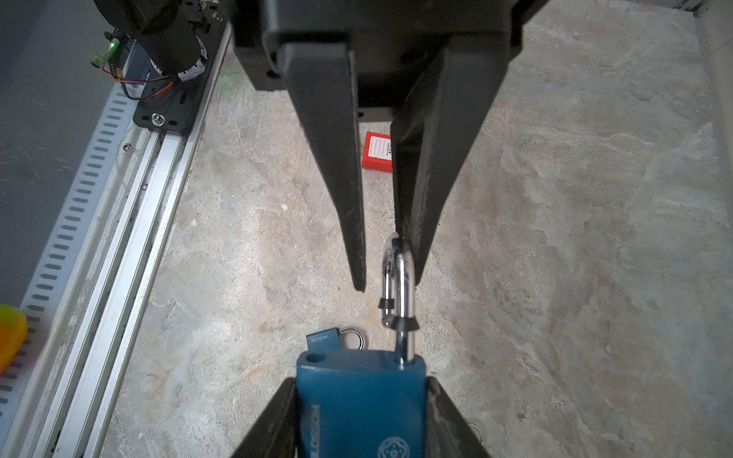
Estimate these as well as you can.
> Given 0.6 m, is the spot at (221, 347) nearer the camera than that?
yes
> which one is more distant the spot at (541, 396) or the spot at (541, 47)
the spot at (541, 47)
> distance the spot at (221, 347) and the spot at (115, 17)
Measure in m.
approx. 0.347 m
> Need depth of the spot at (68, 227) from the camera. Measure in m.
approx. 0.308 m
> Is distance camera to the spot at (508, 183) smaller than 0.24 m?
no
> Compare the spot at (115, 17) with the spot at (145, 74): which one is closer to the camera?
the spot at (115, 17)
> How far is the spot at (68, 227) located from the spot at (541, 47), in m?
approx. 0.681 m
